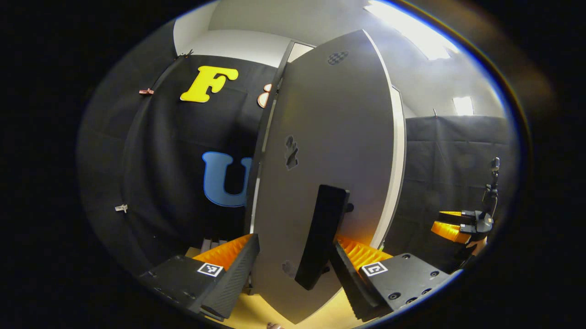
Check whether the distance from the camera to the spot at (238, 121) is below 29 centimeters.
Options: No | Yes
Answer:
No
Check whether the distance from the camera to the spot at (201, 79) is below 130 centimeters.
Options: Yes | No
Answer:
Yes
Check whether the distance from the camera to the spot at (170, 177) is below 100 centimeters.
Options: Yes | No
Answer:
Yes
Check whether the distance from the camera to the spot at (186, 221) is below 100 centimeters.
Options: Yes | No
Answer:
Yes
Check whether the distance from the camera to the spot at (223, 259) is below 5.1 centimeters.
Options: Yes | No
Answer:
No
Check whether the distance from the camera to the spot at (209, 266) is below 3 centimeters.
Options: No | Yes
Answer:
No
